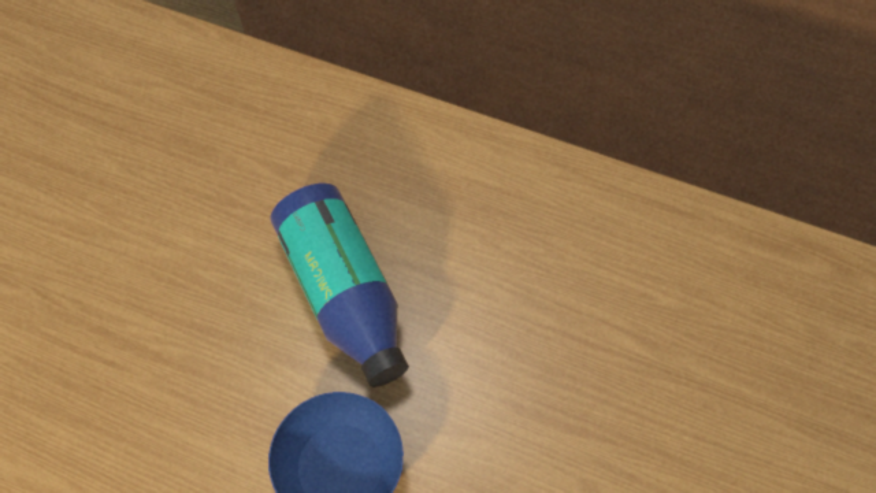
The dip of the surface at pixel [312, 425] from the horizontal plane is 47°.
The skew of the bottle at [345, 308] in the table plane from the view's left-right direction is 64°.
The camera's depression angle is 64°.
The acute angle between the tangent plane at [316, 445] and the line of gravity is 89°.
